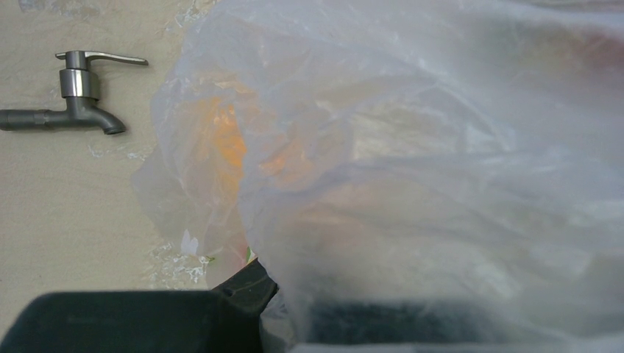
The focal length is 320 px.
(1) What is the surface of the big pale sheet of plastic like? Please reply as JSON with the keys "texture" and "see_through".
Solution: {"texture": "wrinkled", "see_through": "partly"}
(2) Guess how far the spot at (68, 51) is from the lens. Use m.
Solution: 0.286 m or so.
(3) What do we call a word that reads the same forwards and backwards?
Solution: A word that reads the same in both directions is called a palindrome.
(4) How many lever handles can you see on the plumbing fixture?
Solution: One
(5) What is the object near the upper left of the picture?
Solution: A metal tap
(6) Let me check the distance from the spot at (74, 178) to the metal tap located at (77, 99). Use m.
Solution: approx 0.076 m
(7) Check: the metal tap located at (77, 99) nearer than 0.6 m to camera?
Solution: yes
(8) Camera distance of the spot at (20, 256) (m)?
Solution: About 0.295 m.
